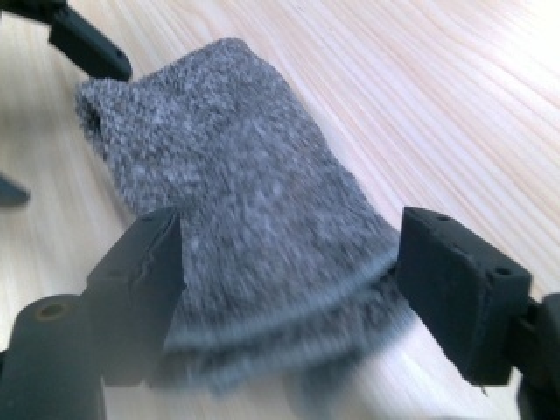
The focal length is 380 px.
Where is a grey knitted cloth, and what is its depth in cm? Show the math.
Location: (203, 133)
Opposite edges: (204, 48), (291, 369)
Size in pixels = sqrt((291 - 204)^2 + (369 - 48)^2) = 333 px
Real size: about 14.2 cm
Depth = focal length * real size / size in pixels = 380 * 14.2 / 333 = 16.2 cm
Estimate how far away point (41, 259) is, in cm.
17.6
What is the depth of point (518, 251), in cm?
15.8
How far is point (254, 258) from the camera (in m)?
0.133
